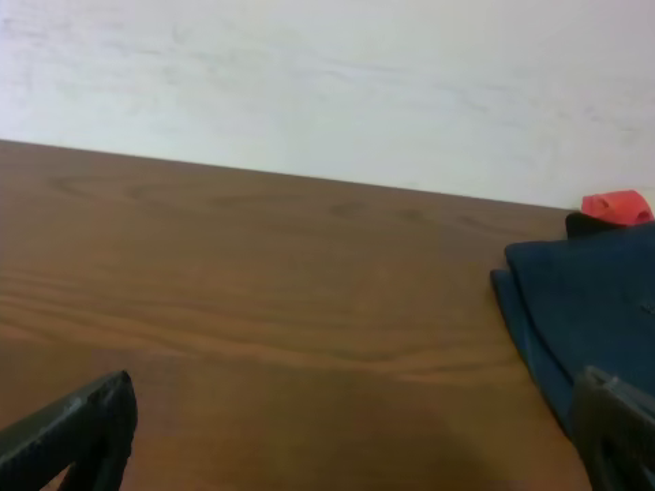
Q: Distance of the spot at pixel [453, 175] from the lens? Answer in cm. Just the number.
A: 58.3
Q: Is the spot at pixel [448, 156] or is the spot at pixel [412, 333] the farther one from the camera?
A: spot at pixel [448, 156]
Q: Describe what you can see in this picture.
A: A brown wood-grain surface fills most of the view, with a pale wall or panel behind it. On the right lies a folded dark blue cloth, with something black and something red just behind it. Two dark gripper fingers show at the bottom corners.
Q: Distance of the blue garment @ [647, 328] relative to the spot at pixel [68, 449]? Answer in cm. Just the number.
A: 39.5
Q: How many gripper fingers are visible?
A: Two gripper fingers are visible.
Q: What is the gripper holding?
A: Nothing that can be seen.
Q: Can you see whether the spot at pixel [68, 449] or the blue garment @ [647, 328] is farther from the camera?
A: blue garment @ [647, 328]
